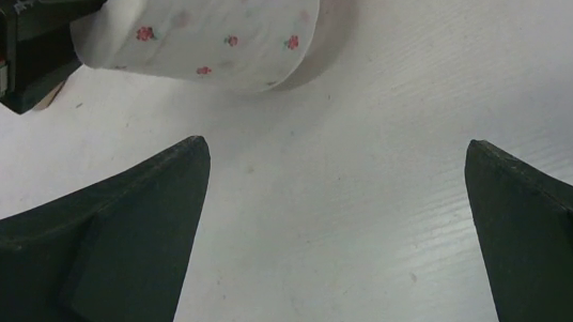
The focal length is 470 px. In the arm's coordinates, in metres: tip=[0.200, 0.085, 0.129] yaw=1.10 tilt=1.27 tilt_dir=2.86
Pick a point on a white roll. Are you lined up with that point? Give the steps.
White roll: at (205, 18)
Spot straight below the gripper: (460, 195)
Error right in the picture: about -0.099 m
Error up in the picture: about 0.089 m
Picture right, in the arm's axes = (cos(yaw), sin(yaw)) = (cos(1.10), sin(1.10)) = (0.454, 0.891)
Picture up, in the arm's axes = (-sin(yaw), cos(yaw)) = (-0.891, 0.454)
Move = error right * picture right + error up * picture up = -0.099 * (0.454, 0.891) + 0.089 * (-0.891, 0.454) = (-0.124, -0.048) m
New position = tip + move = (0.200, 0.085) + (-0.124, -0.048) = (0.076, 0.037) m
Distance to move = sqrt((-0.124)^2 + (-0.048)^2) = 0.133 m
Lined up (within 0.02 m)? 0.133 >= 0.02, so no
